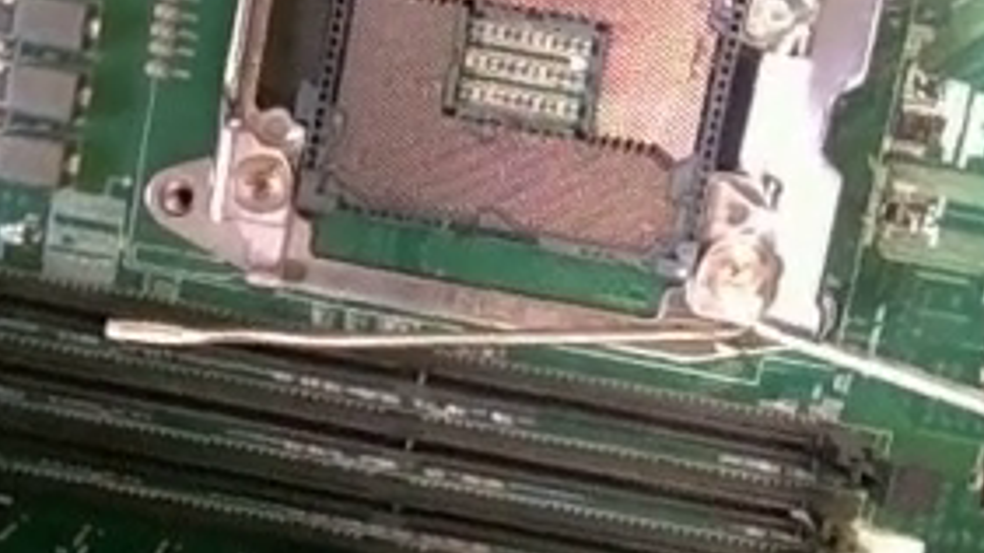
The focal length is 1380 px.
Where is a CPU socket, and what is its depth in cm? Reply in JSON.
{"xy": [484, 61], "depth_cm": 20.2}
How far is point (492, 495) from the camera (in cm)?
20.9
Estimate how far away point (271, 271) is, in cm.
20.4
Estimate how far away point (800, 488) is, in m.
0.20
